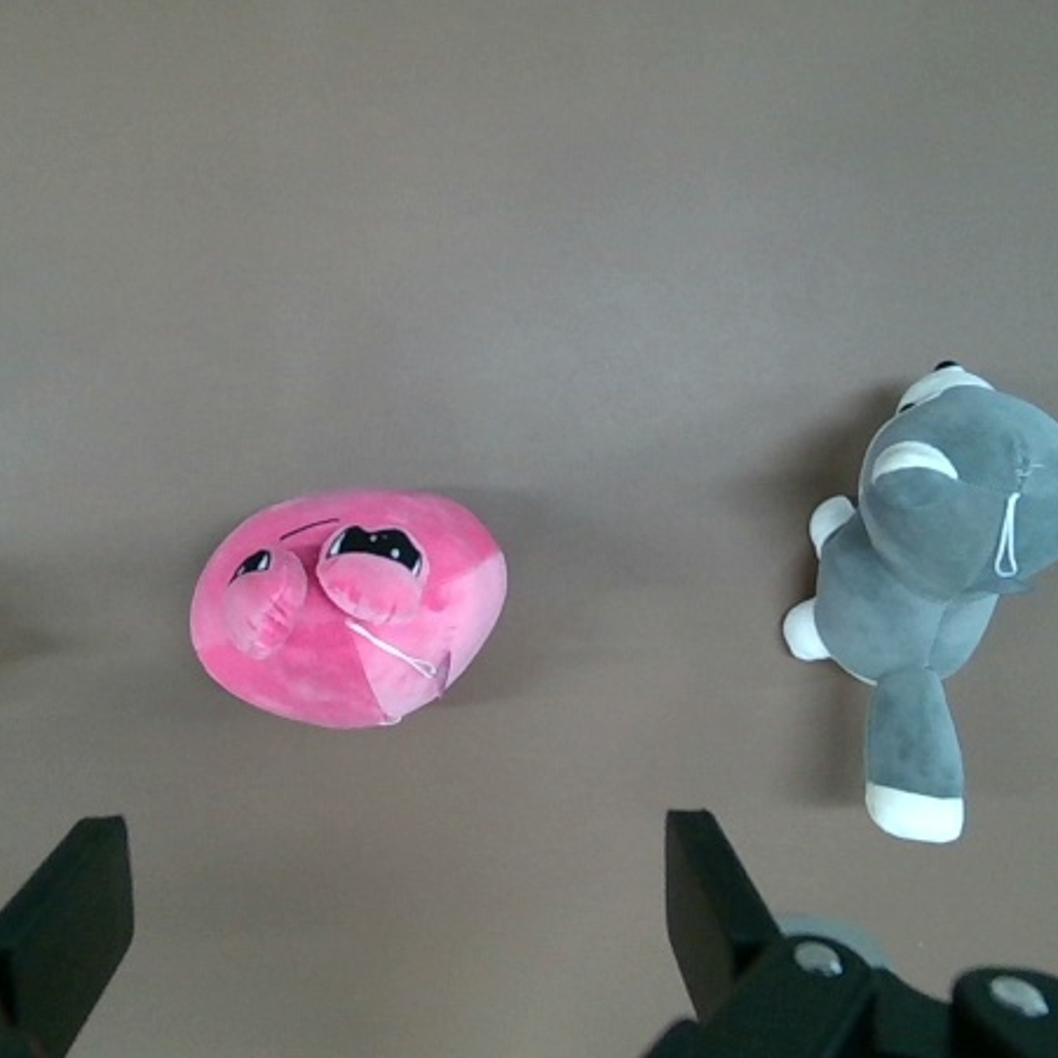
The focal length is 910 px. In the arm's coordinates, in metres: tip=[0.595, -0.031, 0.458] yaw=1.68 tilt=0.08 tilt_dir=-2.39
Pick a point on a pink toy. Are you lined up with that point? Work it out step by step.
Pink toy: at (346, 606)
Going straight down, the gripper lands at: (463, 572)
Error right in the image: about -0.055 m
Error up in the image: about -0.008 m
Image right, in the arm's axes = (cos(yaw), sin(yaw)) = (cos(1.68), sin(1.68)) = (-0.109, 0.994)
Image up, in the arm's axes = (-sin(yaw), cos(yaw)) = (-0.994, -0.109)
Move = error right * image right + error up * image up = -0.055 * (-0.109, 0.994) + (-0.008) * (-0.994, -0.109) = (0.014, -0.054) m
Target = tip + move = (0.595, -0.031) + (0.014, -0.054) = (0.609, -0.085) m
Length of the move = sqrt(0.014^2 + (-0.054)^2) = 0.056 m
Lined up (within 0.02 m)? 0.056 >= 0.02, so no
